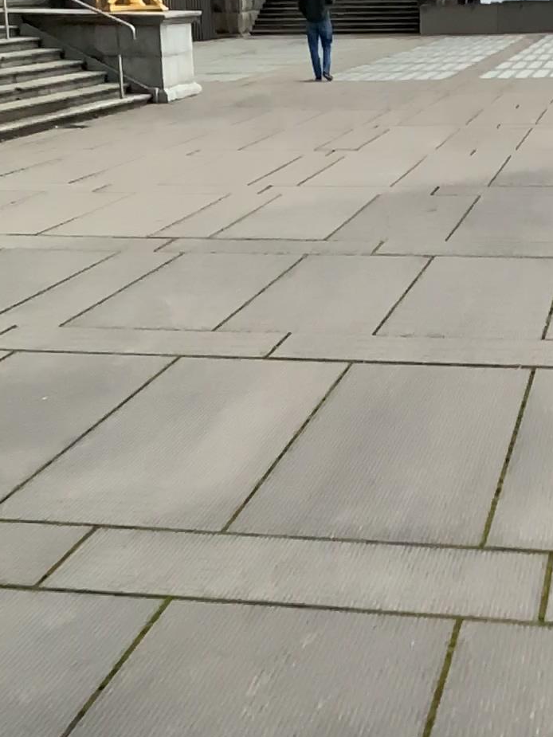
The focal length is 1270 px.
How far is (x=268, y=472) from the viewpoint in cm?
405

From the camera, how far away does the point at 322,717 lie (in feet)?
8.78

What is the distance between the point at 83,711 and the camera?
2.75 metres

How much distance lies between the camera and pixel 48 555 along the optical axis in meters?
3.53

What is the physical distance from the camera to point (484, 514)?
365 centimetres

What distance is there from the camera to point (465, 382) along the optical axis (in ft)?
15.8

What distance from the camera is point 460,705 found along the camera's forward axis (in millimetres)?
2687
